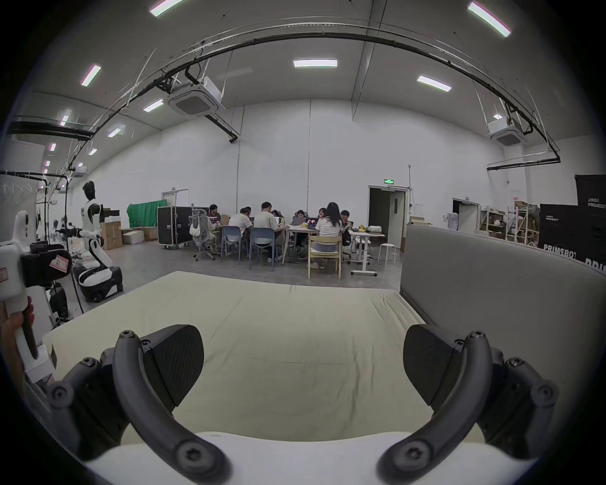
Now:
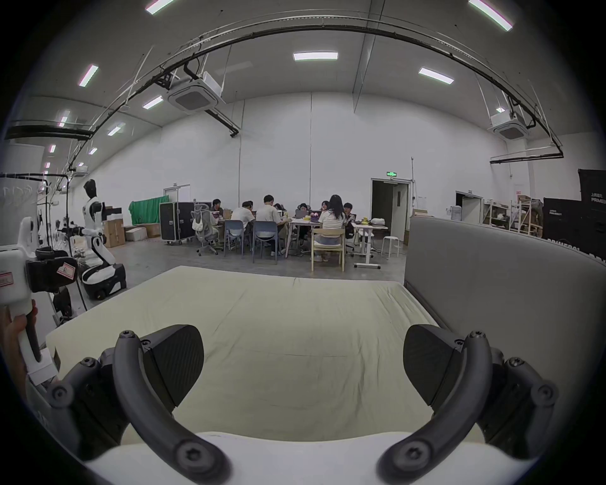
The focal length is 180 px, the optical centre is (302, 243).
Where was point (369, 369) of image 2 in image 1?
[364, 376]
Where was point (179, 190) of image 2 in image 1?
[177, 195]
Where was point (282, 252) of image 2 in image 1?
[279, 258]
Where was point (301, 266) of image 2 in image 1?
[298, 272]
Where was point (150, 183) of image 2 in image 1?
[148, 187]
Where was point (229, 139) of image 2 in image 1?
[228, 144]
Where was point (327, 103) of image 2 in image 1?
[325, 110]
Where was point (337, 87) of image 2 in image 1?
[336, 94]
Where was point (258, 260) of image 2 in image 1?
[255, 266]
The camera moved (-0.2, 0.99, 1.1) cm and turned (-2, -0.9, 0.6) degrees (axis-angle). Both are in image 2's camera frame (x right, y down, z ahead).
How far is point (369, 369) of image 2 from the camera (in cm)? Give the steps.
Same point in image 1: (364, 376)
Lens distortion: too large to triangulate
Estimated depth ≈ 49.9 cm
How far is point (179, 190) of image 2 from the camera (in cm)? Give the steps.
Same point in image 1: (177, 195)
Lens distortion: too large to triangulate
Estimated depth ≈ 637.1 cm
